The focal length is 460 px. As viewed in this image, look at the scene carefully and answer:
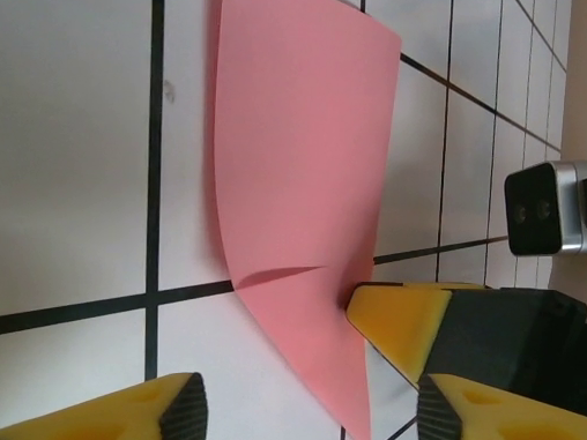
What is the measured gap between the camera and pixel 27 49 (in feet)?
0.318

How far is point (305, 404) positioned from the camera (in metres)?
0.182

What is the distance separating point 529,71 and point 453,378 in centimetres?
42.6

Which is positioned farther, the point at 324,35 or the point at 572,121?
the point at 572,121

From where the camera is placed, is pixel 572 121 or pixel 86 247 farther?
pixel 572 121

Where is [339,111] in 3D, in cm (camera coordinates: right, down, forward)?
(1.9, -4.4, 18.6)

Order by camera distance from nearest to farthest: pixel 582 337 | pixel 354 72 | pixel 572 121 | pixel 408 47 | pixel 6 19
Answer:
pixel 6 19 < pixel 582 337 < pixel 354 72 < pixel 408 47 < pixel 572 121

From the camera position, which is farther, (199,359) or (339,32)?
(339,32)

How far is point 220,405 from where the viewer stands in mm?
146

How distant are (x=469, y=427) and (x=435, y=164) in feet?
0.706

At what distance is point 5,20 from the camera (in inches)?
3.68

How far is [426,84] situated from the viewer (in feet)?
0.822

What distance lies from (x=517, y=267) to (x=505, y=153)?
0.123m

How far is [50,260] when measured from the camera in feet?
0.338

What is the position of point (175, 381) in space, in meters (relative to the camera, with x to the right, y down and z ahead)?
(-0.022, 0.030, 0.085)

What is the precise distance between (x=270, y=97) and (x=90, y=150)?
2.60 inches

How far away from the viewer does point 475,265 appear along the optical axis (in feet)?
1.104

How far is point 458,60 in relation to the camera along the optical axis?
0.283 meters

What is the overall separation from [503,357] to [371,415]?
90 millimetres

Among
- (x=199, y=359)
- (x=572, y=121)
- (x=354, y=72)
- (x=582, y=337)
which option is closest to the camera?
(x=199, y=359)

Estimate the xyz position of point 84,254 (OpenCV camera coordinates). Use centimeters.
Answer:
(-4.9, 0.8, 10.9)

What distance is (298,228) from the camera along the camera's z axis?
17.1 cm

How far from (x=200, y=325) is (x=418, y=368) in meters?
0.080
